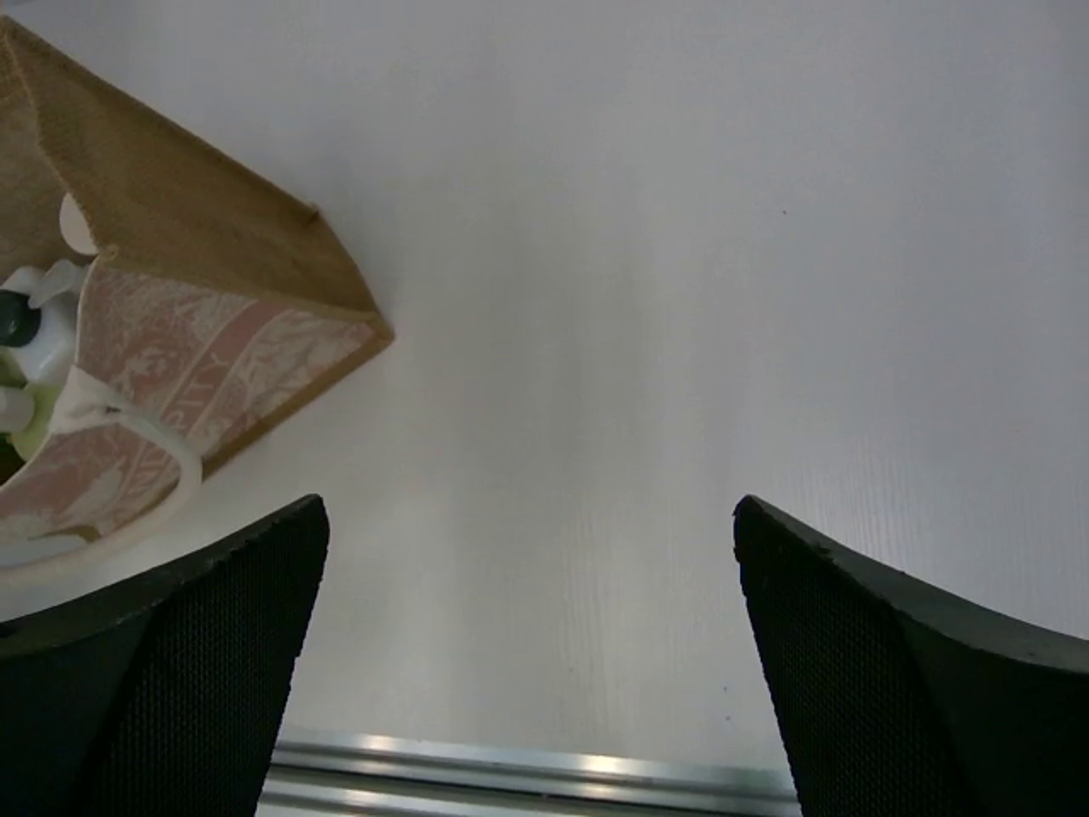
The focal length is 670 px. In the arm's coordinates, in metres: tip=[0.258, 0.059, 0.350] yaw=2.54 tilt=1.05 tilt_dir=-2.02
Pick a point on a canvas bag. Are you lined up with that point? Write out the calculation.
Canvas bag: pixel (228, 307)
Where the gripper would land if lowered vertically: (656, 514)
Offset right in the picture ≈ -0.235 m
Offset up in the picture ≈ 0.120 m
Picture right, in the arm's axes = (cos(yaw), sin(yaw)) = (cos(2.54), sin(2.54)) = (-0.824, 0.566)
Picture up, in the arm's axes = (-sin(yaw), cos(yaw)) = (-0.566, -0.824)
Move = offset right * picture right + offset up * picture up = -0.235 * (-0.824, 0.566) + 0.120 * (-0.566, -0.824) = (0.126, -0.232) m
New position = tip + move = (0.258, 0.059) + (0.126, -0.232) = (0.384, -0.173) m
Distance to move = sqrt(0.126^2 + (-0.232)^2) = 0.264 m
Lined up (within 0.02 m)? 0.264 >= 0.02, so no
